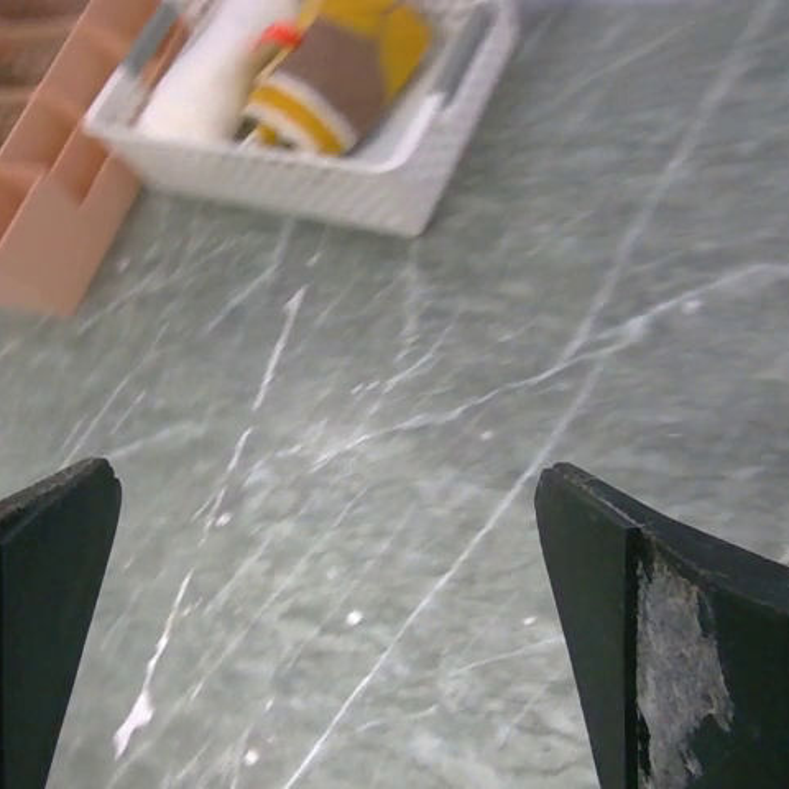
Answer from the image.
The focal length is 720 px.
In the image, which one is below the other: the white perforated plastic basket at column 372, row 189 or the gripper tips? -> The gripper tips.
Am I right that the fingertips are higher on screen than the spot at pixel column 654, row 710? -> Yes.
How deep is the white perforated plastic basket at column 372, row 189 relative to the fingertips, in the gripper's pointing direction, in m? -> 0.316 metres.
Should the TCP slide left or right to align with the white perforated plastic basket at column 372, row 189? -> Right.
